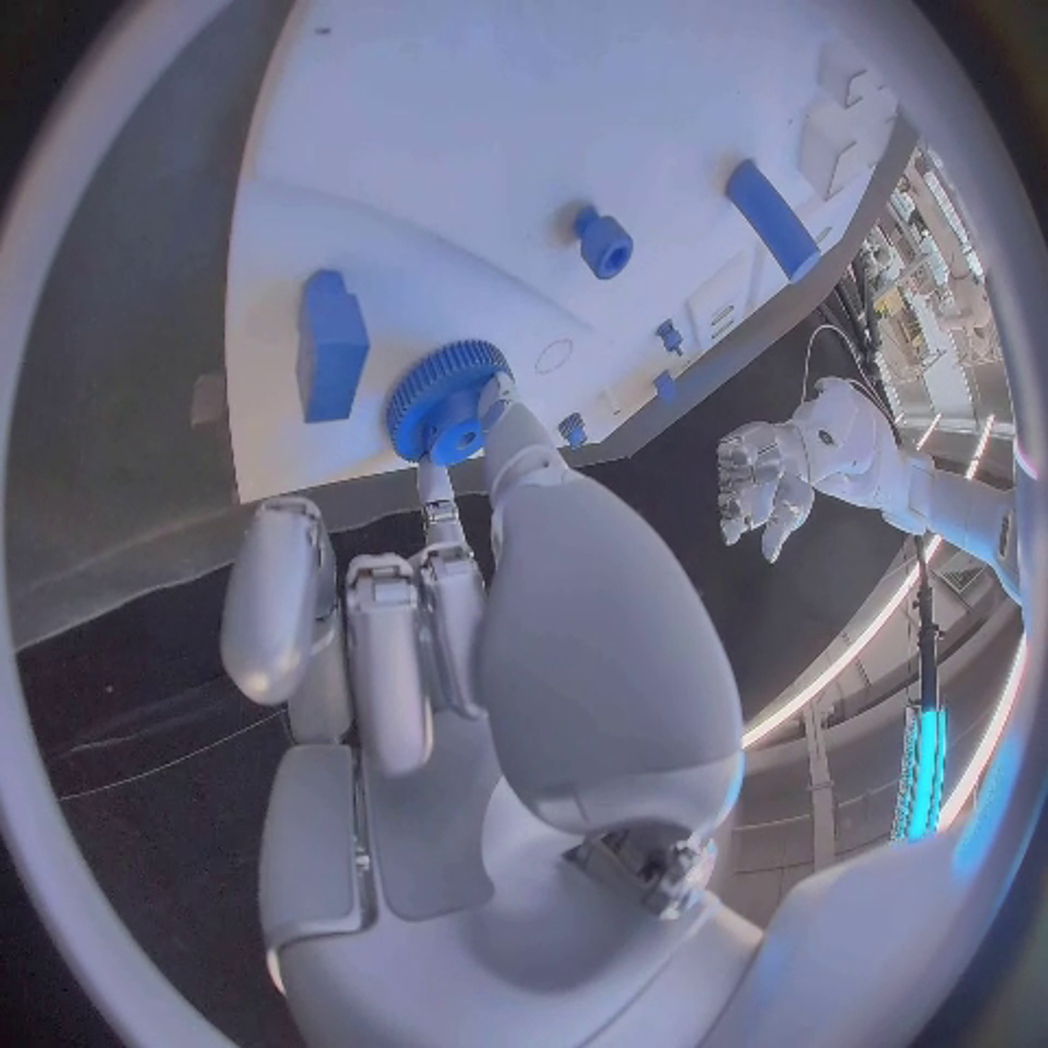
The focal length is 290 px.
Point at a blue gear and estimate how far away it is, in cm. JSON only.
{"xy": [431, 409], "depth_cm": 11.0}
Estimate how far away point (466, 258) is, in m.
0.074
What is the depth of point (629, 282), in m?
0.106
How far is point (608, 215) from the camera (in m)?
0.067
